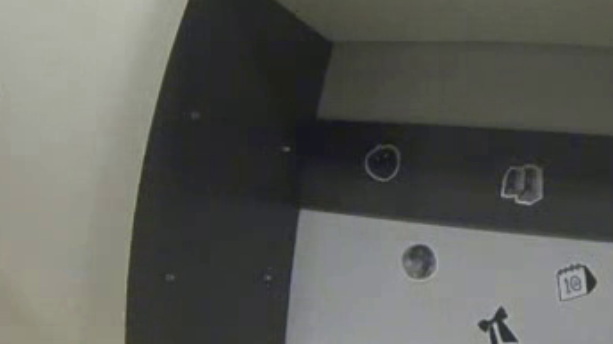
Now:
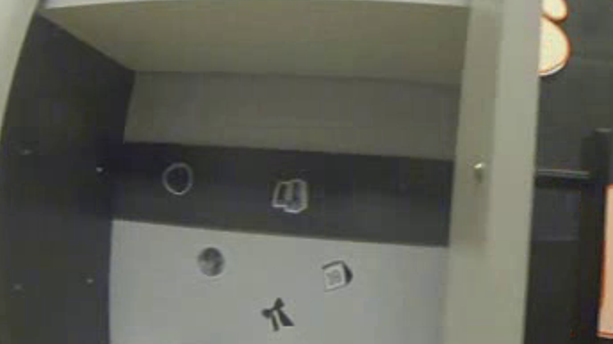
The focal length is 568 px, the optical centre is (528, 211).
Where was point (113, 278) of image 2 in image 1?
[295, 278]
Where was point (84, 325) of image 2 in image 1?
[254, 330]
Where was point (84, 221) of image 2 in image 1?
[265, 208]
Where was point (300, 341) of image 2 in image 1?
out of view
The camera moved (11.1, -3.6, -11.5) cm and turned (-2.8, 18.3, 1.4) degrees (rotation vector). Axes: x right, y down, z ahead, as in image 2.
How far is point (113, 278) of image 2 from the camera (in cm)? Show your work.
In image 1: (295, 278)
Lens distortion: too large to triangulate
Depth ≈ 61.6 cm
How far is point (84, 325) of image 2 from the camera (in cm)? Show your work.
In image 1: (254, 330)
Lens distortion: too large to triangulate
Depth ≈ 54.8 cm
